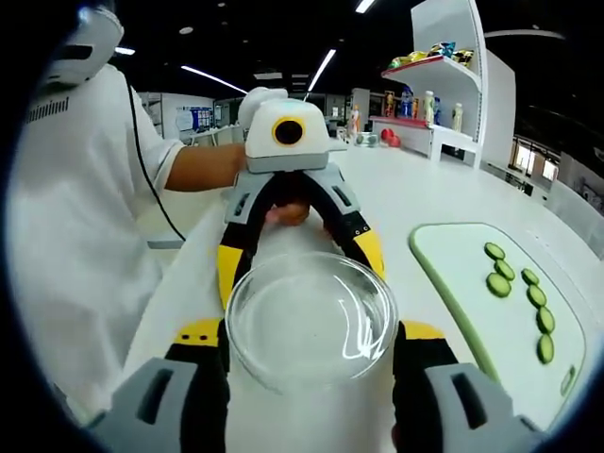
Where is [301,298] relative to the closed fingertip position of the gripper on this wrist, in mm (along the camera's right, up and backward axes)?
(-20, 6, -4)

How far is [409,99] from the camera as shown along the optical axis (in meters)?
0.86

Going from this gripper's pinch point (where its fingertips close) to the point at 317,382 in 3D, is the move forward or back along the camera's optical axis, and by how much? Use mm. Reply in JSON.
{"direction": "back", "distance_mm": 48}

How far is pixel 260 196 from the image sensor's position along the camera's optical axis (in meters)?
0.17

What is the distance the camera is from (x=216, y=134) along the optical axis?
5.12m

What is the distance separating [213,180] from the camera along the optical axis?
0.905 ft

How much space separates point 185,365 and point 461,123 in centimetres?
129.3

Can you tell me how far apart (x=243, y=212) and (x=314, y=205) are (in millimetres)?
72

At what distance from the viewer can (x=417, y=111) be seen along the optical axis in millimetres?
890

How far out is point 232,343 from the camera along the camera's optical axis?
93 mm

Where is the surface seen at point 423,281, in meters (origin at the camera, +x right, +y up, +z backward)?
(0.096, -0.048, -0.152)

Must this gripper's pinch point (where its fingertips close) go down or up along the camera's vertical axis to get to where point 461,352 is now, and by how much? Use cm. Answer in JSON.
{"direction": "down", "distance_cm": 3.2}

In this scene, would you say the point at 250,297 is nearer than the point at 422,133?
Yes

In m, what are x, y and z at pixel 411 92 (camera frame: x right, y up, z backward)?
(0.560, 0.784, -0.856)

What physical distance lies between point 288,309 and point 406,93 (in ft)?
4.01

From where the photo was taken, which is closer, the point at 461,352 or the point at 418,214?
the point at 461,352

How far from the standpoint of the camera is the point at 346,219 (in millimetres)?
163

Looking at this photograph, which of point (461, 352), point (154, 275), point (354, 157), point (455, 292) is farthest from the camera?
point (354, 157)

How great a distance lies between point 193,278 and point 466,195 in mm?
523

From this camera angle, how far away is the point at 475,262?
0.521ft

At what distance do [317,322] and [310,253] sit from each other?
0.05 metres

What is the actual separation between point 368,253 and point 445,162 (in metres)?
0.90

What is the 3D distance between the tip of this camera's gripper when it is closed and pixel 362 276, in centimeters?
3.2

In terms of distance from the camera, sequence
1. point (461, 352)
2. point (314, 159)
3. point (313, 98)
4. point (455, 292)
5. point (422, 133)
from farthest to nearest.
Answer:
point (313, 98), point (422, 133), point (314, 159), point (455, 292), point (461, 352)

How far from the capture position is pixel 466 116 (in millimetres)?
719

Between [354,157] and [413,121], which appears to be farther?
[413,121]

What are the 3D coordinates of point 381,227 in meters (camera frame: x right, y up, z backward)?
(0.081, -0.001, -0.231)
